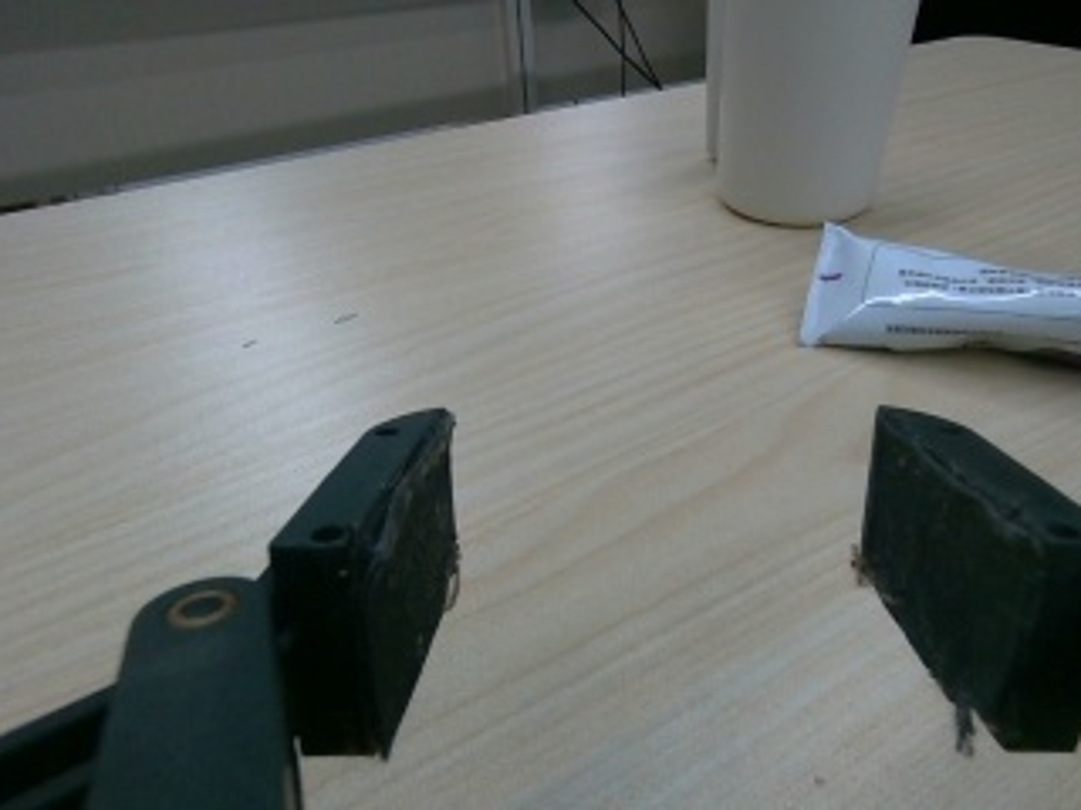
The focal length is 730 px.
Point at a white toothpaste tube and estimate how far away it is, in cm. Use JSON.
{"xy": [900, 295], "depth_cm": 22.4}
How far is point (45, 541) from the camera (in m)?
0.174
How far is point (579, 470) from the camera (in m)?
0.190
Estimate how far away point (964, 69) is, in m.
0.542
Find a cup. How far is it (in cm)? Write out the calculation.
Location: (812, 55)
Edge pixels: (711, 113), (893, 113)
Size in the image = 893 − 711 = 182 px
True size ≈ 7.3 cm
Depth = focal length × true size / size in the image = 730 × 7.3 / 182 = 29.3 cm
